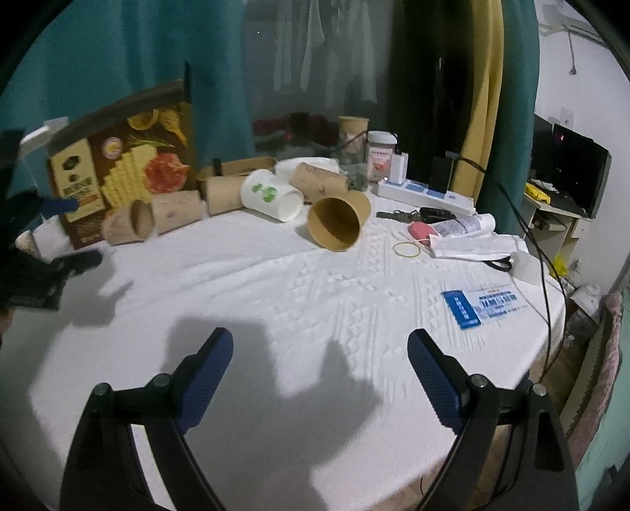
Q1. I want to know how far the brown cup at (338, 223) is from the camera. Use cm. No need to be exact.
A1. 33 centimeters.

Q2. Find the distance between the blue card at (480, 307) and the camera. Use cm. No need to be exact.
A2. About 22 centimeters from the camera.

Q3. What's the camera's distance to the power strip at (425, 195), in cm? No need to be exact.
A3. Roughly 40 centimeters from the viewpoint.

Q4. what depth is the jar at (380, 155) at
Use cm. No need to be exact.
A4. Depth: 47 centimeters.

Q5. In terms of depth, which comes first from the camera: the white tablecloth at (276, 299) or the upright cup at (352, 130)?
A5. The white tablecloth is closer.

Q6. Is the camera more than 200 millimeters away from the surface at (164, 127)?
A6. yes

